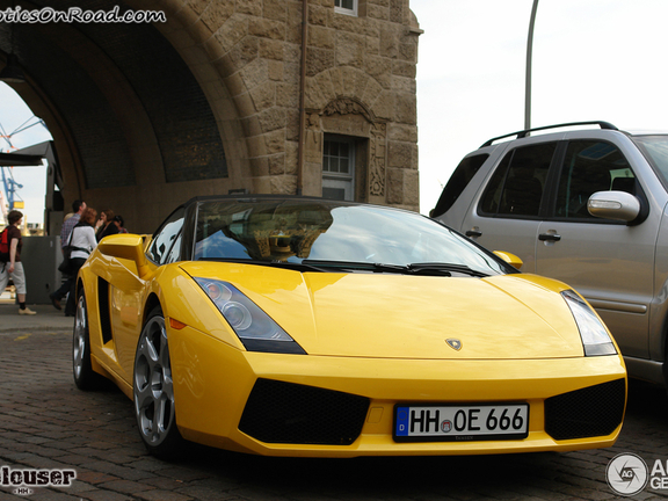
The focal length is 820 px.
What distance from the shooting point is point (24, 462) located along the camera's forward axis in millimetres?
3625

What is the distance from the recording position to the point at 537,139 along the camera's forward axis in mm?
6276

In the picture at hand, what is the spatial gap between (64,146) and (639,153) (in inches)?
735

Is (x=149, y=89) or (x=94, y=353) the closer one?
(x=94, y=353)

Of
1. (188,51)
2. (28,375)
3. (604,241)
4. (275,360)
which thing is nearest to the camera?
(275,360)

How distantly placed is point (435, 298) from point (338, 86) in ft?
42.6

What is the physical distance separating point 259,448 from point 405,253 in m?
1.58

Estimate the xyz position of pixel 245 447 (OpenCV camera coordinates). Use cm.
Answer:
(-33, 74, 307)

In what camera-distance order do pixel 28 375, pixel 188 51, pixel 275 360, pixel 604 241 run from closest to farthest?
pixel 275 360, pixel 604 241, pixel 28 375, pixel 188 51

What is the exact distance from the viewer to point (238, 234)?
13.7 feet

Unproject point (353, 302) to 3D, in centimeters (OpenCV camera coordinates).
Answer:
(8, 22, 346)

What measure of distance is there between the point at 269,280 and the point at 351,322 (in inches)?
19.7

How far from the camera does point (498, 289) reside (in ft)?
12.7

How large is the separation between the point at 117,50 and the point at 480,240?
42.1 feet

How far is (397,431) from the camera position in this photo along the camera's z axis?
3063 millimetres

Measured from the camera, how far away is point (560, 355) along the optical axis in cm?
336

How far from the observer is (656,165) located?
17.0ft

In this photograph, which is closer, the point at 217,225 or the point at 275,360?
the point at 275,360

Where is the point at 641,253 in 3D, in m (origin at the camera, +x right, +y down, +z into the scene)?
(1.84, 0.02, 4.86)

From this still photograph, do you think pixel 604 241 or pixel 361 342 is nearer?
pixel 361 342

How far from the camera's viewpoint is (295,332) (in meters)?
3.18

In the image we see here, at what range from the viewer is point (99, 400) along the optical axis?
523 centimetres

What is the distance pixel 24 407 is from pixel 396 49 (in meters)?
13.4
